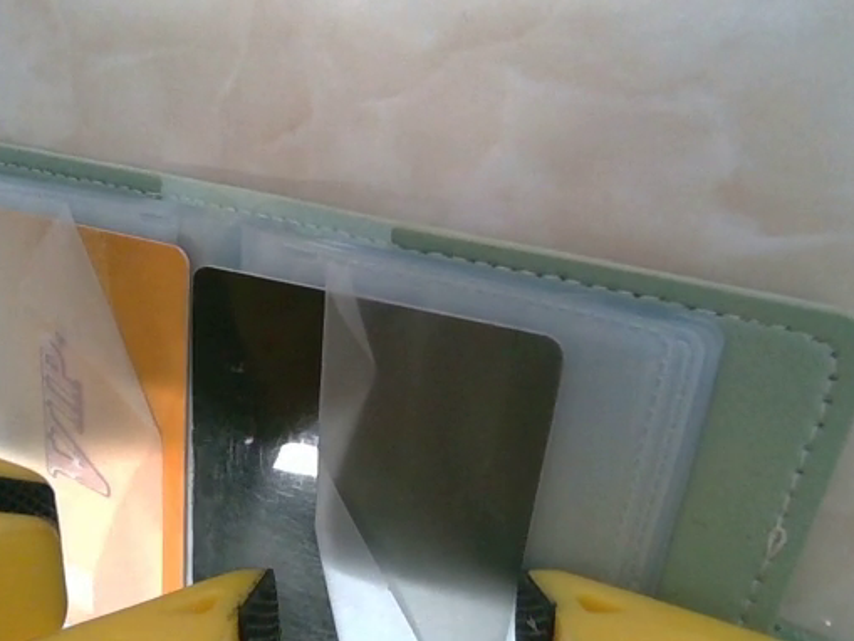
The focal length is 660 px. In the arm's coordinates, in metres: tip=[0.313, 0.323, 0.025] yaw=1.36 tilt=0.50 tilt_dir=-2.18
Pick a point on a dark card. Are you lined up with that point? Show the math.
Dark card: at (428, 448)
Going straight down, the gripper lands at: (419, 576)
Offset right in the image: about 0.001 m
Offset up in the image: about 0.022 m
Image right, in the arm's axes = (cos(yaw), sin(yaw)) = (cos(1.36), sin(1.36)) = (0.209, 0.978)
Image up, in the arm's axes = (-sin(yaw), cos(yaw)) = (-0.978, 0.209)
Move = offset right * image right + offset up * image up = 0.001 * (0.209, 0.978) + 0.022 * (-0.978, 0.209) = (-0.021, 0.006) m
Goal = tip + move = (0.313, 0.323) + (-0.021, 0.006) = (0.292, 0.329) m
Distance to move = sqrt((-0.021)^2 + 0.006^2) = 0.022 m
Lined up (within 0.02 m)? 0.022 >= 0.02, so no
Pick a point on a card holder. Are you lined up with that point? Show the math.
Card holder: at (770, 448)
Going straight down, the gripper lands at: (419, 576)
Offset right in the image: about 0.043 m
Offset up in the image: about 0.029 m
Image right, in the arm's axes = (cos(yaw), sin(yaw)) = (cos(1.36), sin(1.36)) = (0.209, 0.978)
Image up, in the arm's axes = (-sin(yaw), cos(yaw)) = (-0.978, 0.209)
Move = offset right * image right + offset up * image up = 0.043 * (0.209, 0.978) + 0.029 * (-0.978, 0.209) = (-0.019, 0.048) m
Goal = tip + move = (0.313, 0.323) + (-0.019, 0.048) = (0.294, 0.371) m
Distance to move = sqrt((-0.019)^2 + 0.048^2) = 0.052 m
Lined up (within 0.02 m)? 0.052 >= 0.02, so no
